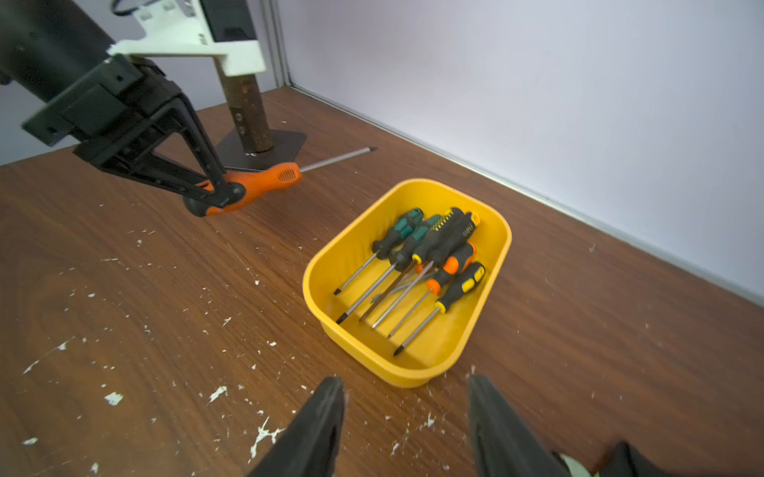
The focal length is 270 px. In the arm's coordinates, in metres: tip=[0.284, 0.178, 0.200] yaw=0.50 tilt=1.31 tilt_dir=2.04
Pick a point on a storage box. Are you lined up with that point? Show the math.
Storage box: at (414, 376)
Spot straight below the gripper: below the image
Error right in the image ≈ 0.021 m
Error up in the image ≈ 0.056 m
Image right, in the arm's axes = (cos(yaw), sin(yaw)) = (cos(0.50), sin(0.50)) = (0.878, 0.479)
Image up, in the arm's axes = (-sin(yaw), cos(yaw)) = (-0.479, 0.878)
Move = error right × image right + error up × image up = 0.021 × (0.878, 0.479) + 0.056 × (-0.479, 0.878) = (-0.008, 0.059) m
Target = tip + move = (0.284, 0.178) + (-0.008, 0.059) = (0.276, 0.237) m
Distance to move = √((-0.008)² + 0.059²) = 0.060 m
Lined up (within 0.02 m)? 0.060 ≥ 0.02, so no
